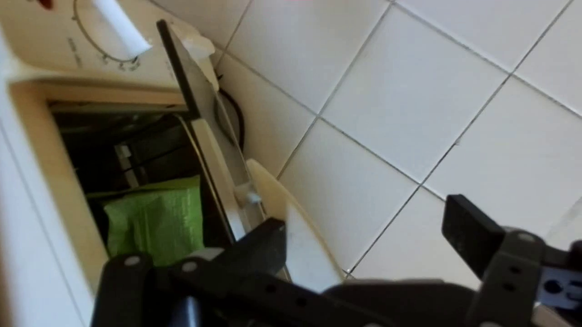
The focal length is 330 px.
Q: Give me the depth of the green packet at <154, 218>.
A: Roughly 26.7 centimetres.
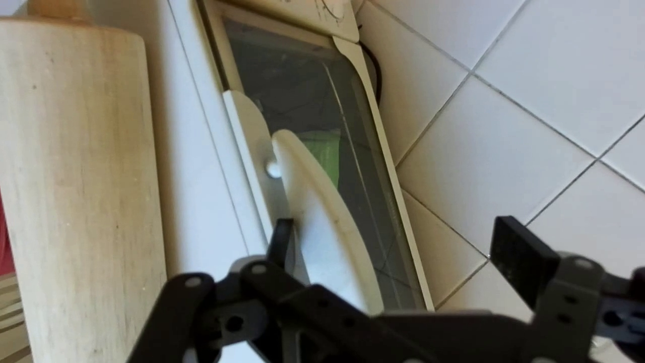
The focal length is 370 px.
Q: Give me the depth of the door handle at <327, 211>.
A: Roughly 14.9 centimetres.
